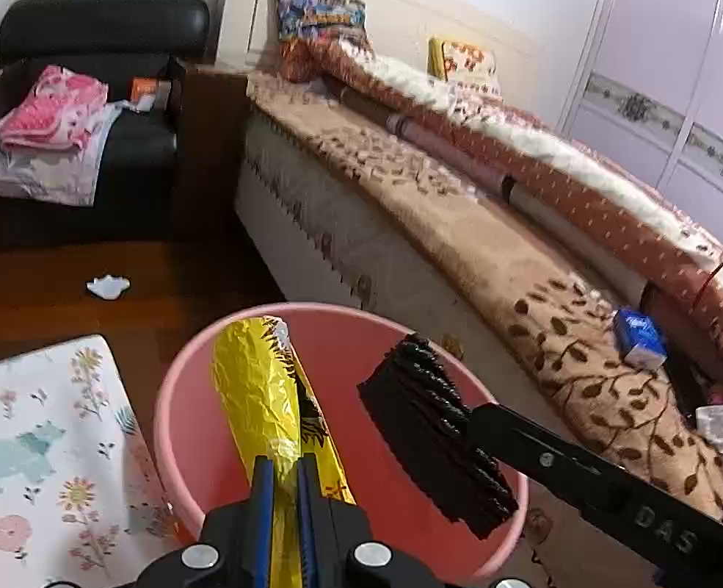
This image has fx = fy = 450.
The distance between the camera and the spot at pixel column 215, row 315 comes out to 1.089 m.
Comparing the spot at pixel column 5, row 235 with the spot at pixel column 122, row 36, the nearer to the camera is the spot at pixel column 5, row 235.
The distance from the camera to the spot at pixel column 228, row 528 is 0.083 m.
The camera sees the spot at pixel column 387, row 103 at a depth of 1.127 m.
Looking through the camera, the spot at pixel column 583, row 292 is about 0.573 m away.
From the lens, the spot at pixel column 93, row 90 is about 1.124 m away.
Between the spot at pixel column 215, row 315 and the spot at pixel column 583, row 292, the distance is 0.849 m.
